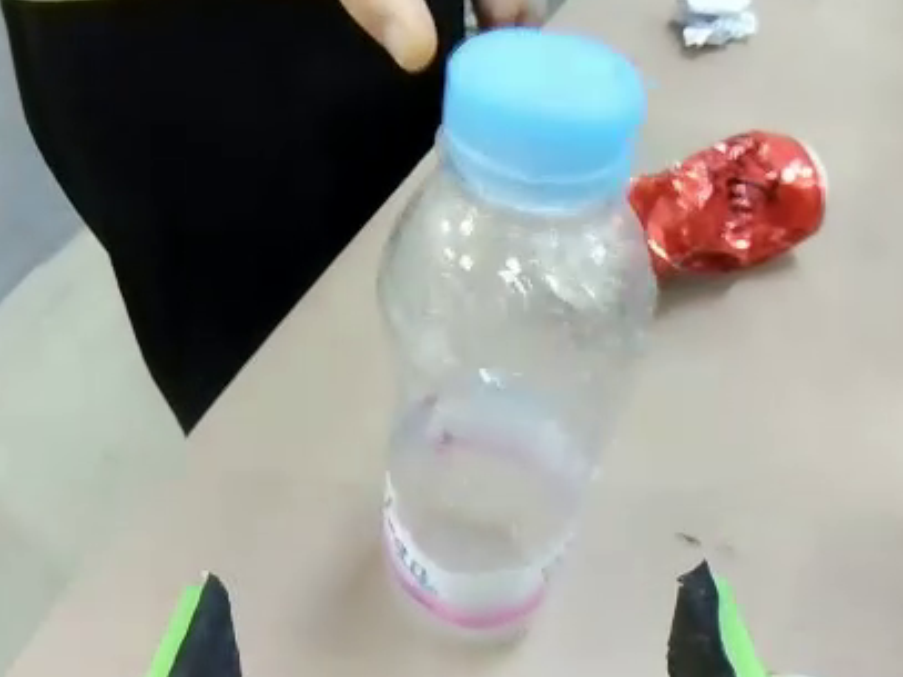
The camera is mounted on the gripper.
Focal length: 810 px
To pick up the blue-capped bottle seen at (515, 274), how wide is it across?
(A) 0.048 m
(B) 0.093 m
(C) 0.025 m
(A)
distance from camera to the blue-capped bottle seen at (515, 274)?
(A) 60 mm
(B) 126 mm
(B)
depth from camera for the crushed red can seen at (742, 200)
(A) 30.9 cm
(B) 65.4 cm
(A)
